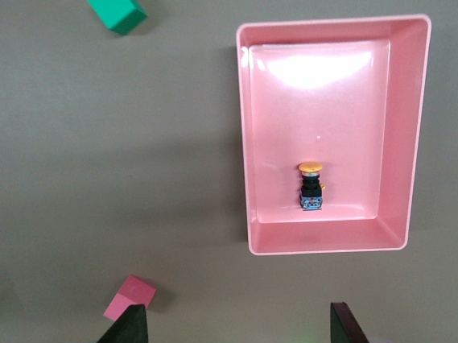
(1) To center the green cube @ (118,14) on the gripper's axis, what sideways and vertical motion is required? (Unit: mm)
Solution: Left: 179mm, up: 275mm.
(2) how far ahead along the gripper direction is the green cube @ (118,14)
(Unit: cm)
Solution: Around 29cm.
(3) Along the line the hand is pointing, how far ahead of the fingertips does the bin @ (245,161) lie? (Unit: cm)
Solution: Around 28cm.
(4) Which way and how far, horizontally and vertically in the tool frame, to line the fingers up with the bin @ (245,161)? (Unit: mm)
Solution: Left: 5mm, up: 74mm.
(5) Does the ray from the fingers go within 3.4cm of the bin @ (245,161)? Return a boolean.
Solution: False
